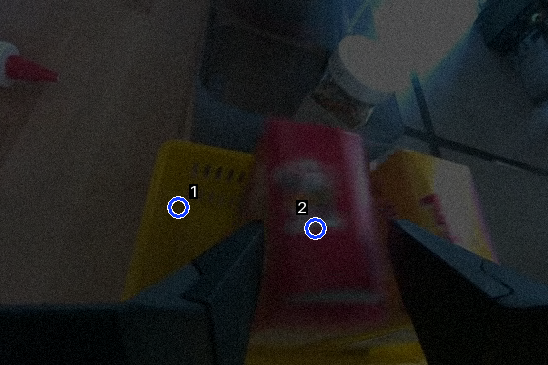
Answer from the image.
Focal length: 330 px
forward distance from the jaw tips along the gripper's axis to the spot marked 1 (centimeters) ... 9.5
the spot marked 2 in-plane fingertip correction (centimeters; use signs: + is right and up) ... (-0.7, +0.5)
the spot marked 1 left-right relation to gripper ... left
